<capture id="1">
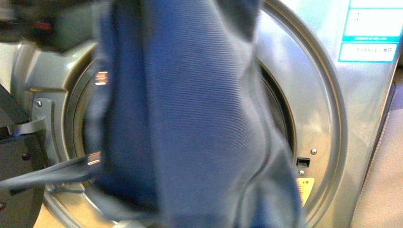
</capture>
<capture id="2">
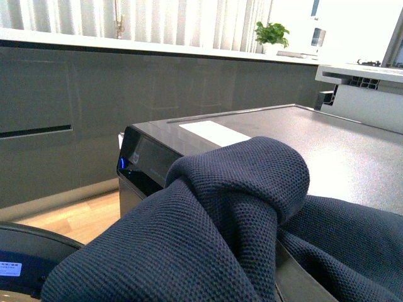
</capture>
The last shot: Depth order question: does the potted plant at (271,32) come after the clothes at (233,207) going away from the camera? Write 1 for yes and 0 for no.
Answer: 1
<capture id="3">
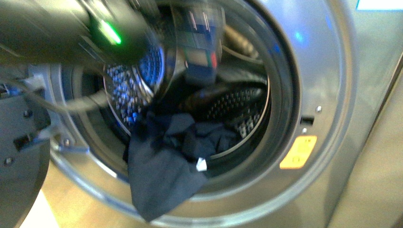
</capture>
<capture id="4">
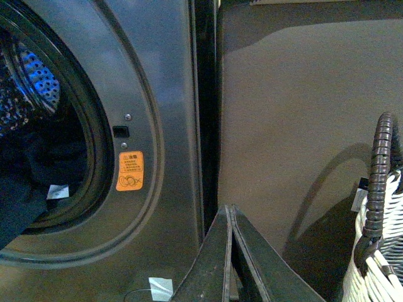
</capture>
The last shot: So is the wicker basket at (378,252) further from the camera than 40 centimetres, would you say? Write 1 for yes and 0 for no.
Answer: 0
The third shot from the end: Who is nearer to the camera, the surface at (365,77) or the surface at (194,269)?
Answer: surface at (194,269)
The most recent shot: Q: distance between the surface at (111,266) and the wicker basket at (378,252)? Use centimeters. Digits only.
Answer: 38.3
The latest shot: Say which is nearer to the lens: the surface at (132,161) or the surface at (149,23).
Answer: surface at (149,23)
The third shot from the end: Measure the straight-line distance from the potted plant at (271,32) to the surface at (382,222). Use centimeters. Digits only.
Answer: 249.8
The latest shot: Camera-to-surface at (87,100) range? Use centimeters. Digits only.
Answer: 27.2
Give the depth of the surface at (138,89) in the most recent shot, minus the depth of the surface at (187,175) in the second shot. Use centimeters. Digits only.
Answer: 18.2
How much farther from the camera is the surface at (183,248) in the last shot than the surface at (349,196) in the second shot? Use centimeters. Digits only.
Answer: 11.7
